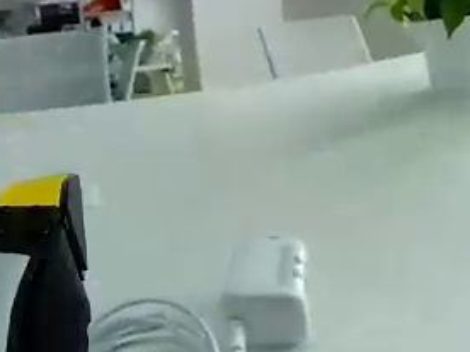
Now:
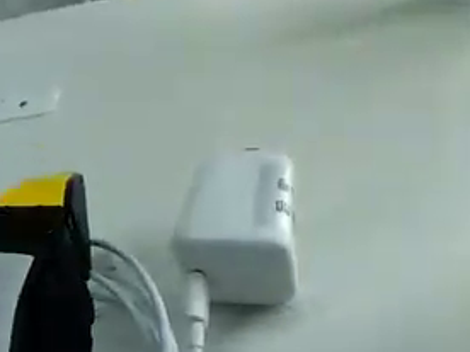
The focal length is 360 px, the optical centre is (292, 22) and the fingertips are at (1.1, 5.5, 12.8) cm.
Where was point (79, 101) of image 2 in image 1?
[115, 197]
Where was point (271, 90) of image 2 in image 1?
[288, 190]
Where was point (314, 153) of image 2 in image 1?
[328, 240]
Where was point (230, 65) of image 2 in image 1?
[251, 168]
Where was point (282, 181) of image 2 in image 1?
[298, 257]
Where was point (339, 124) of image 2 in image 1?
[346, 215]
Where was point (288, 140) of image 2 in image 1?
[305, 230]
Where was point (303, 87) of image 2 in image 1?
[316, 185]
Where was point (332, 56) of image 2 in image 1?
[342, 156]
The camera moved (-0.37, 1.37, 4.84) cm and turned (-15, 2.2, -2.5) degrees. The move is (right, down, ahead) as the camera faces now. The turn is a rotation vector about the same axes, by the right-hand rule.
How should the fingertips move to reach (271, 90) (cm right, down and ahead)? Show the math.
Match in image 1: (288, 190)
Lens distortion: too large to triangulate
Estimated depth ≈ 26.6 cm
Right of the camera ≈ -1.5 cm
Down from the camera ≈ 5.2 cm
Offset = (right, down, depth) - fingertips = (-1.5, 5.2, 26.6) - (1.1, 5.5, 12.8) = (-2.6, -0.3, 13.8) cm
Between the fingers? no
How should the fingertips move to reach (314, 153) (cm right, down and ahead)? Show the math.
Match in image 1: (328, 240)
Lens distortion: too large to triangulate
Estimated depth ≈ 18.2 cm
Right of the camera ≈ 1.2 cm
Down from the camera ≈ 7.0 cm
Offset = (right, down, depth) - fingertips = (1.2, 7.0, 18.2) - (1.1, 5.5, 12.8) = (0.1, 1.5, 5.4) cm
Between the fingers? no
